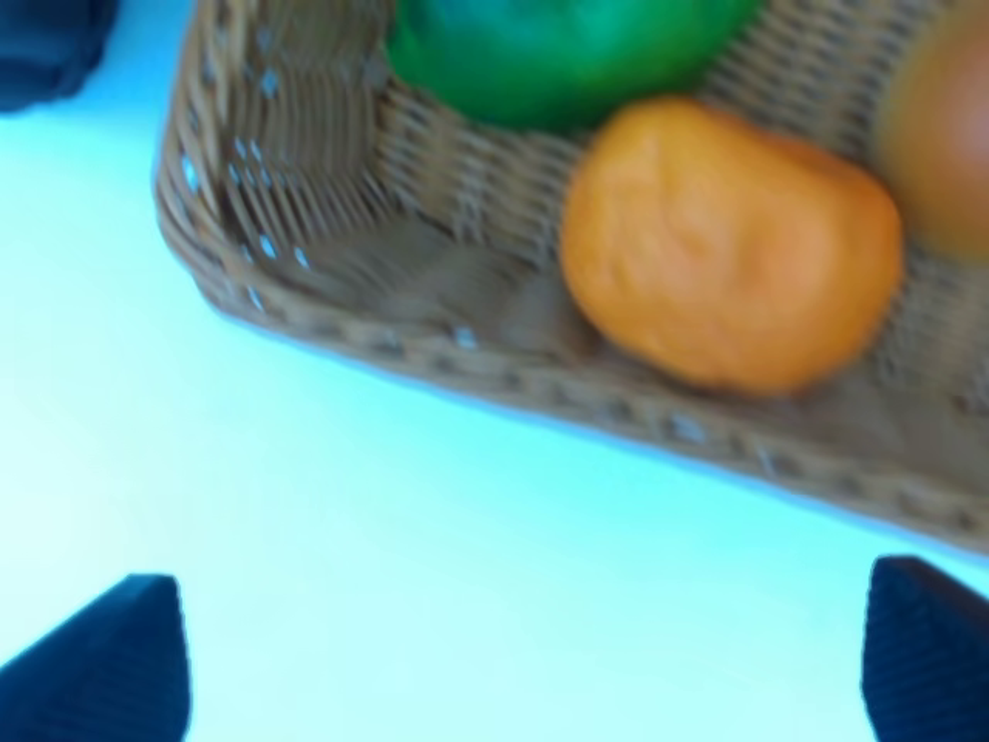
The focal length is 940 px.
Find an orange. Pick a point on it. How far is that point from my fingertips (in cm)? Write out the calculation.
Where the fingertips would meet: pixel (517, 607), depth ~ 12.0 cm
Orange: pixel (725, 238), depth ~ 19.5 cm
Ahead = object depth - fingertip depth = 19.5 - 12.0 = 7.5 cm
Right of the fingertips ~ 4.4 cm
Down from the fingertips ~ -5.8 cm
Distance = sqrt(ahead**2 + right**2 + down**2) = sqrt(7.5**2 + 4.4**2 + (-5.8)**2) = 10.5 cm
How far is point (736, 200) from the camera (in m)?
0.195
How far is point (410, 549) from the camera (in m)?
0.278
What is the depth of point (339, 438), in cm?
27.6
